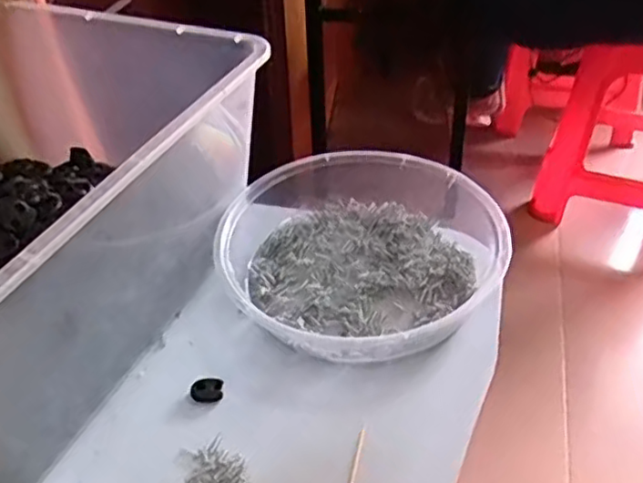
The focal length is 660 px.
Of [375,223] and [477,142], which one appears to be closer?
[375,223]

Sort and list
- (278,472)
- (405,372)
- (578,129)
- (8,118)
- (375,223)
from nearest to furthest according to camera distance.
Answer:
(278,472)
(405,372)
(375,223)
(8,118)
(578,129)

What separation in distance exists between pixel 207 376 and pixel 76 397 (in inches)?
2.93

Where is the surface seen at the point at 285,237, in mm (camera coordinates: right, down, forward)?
(-26, -3, 480)

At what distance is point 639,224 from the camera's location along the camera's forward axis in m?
1.723

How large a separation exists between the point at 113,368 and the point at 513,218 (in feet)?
5.248

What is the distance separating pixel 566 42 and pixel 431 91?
0.402 metres

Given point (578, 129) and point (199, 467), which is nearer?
point (199, 467)

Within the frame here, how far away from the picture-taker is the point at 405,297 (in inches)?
17.05

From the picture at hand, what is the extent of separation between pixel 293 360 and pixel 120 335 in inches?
4.03

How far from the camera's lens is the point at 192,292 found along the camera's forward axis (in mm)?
451

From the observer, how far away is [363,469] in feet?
1.128

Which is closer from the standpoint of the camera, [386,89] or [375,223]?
[375,223]

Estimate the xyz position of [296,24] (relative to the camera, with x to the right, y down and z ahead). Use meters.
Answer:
(-0.057, -0.498, 1.512)

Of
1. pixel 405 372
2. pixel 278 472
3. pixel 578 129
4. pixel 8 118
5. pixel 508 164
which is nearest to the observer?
pixel 278 472

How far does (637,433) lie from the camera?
1822 mm

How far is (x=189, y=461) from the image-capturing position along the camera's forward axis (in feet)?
1.152

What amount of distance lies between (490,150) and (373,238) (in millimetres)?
1855

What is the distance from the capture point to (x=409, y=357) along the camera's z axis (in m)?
0.390

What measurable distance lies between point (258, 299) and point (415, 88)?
5.059 feet

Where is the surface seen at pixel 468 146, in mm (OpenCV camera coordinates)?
(504, -326, 2258)

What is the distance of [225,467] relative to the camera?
13.75 inches

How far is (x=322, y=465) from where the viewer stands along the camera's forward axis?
13.66 inches
